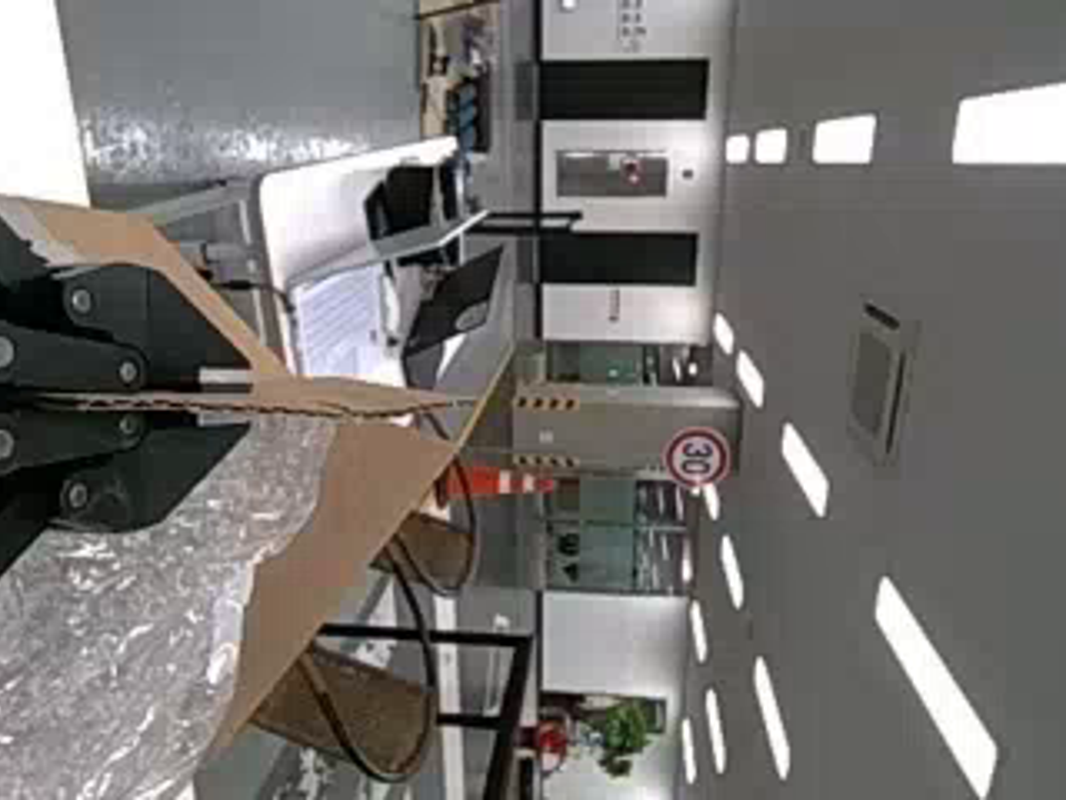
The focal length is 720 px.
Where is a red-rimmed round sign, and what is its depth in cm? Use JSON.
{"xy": [697, 451], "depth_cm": 527.3}
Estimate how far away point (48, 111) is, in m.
0.459
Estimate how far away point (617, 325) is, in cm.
1069.2
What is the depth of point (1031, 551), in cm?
261.8
